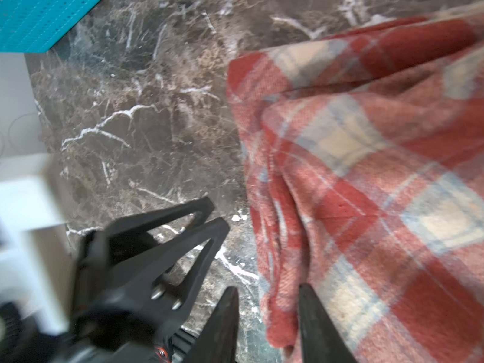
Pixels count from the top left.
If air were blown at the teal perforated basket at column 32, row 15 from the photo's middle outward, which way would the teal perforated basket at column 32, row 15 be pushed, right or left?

Left.

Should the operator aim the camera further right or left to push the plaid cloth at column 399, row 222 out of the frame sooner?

Left.

